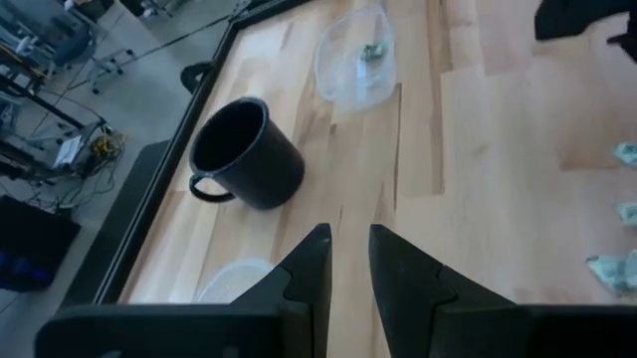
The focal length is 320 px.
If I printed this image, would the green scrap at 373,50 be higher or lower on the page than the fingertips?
Higher.
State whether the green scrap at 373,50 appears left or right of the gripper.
Right.
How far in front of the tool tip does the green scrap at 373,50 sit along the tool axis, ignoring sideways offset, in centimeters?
36.5 cm.
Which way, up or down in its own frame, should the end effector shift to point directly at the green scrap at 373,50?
Up.
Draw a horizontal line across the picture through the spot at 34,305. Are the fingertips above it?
Yes.
